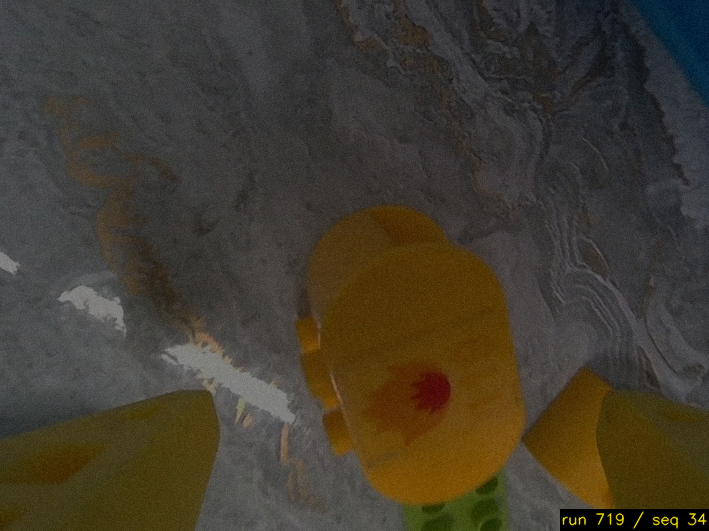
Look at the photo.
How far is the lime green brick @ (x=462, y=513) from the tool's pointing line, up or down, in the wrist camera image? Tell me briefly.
Moving 6.4 cm down aligns it.
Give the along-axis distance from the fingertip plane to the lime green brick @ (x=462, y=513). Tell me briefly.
2.5 cm from the fingertips.
